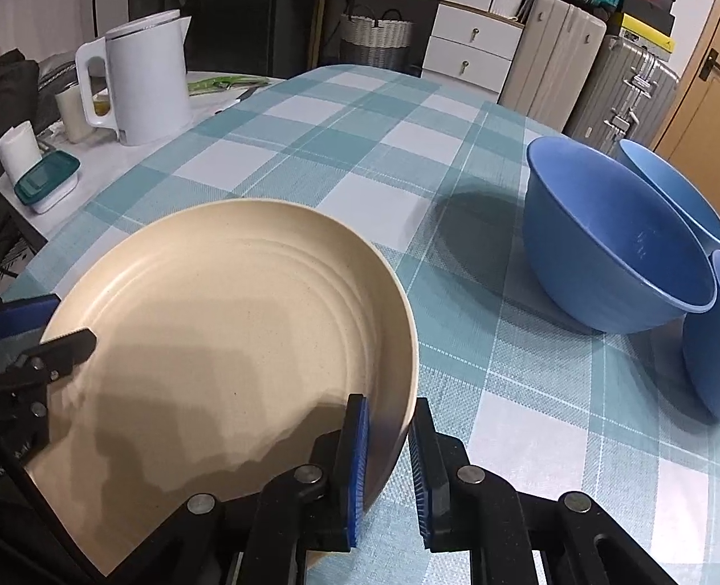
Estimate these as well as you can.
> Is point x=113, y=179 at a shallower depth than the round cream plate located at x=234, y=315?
nope
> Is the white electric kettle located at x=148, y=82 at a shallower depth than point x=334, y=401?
nope
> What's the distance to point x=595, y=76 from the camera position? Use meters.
0.931 m
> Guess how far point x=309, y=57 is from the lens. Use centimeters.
155.4 cm
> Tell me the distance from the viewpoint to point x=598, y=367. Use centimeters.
19.7 cm
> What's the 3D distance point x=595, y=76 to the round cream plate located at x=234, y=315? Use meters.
1.497 m
